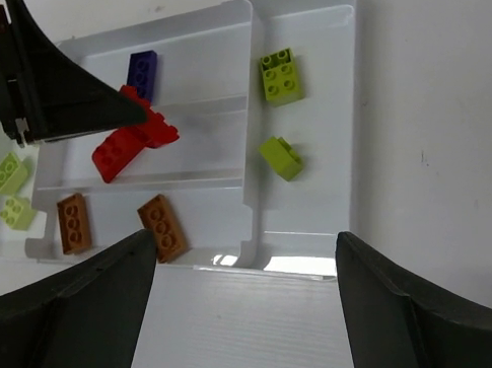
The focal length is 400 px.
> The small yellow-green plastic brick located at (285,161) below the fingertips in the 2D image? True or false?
False
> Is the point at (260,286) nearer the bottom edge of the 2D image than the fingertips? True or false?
True
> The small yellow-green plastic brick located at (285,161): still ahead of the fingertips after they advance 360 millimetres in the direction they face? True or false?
False
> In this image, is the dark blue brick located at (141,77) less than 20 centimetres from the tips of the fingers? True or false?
False
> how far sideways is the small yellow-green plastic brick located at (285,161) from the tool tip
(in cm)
2.7 centimetres right
